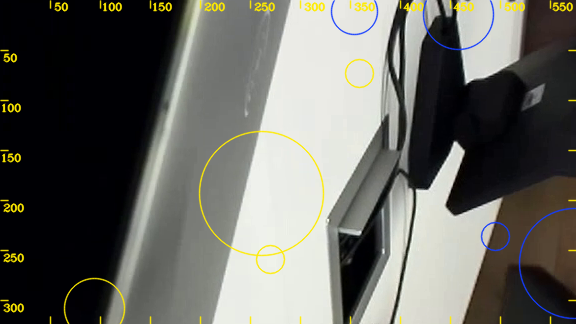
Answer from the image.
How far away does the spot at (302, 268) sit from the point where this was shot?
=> 53.0 cm
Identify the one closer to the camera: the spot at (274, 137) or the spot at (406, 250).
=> the spot at (274, 137)
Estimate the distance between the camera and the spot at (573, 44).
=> 83.8 cm
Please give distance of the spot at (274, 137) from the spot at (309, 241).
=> 11.6 cm
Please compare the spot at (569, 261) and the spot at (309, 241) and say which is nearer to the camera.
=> the spot at (309, 241)
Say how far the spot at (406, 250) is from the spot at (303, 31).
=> 43.1 cm
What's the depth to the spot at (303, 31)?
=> 46.6 cm
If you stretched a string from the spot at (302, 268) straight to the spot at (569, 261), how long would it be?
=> 203.4 cm
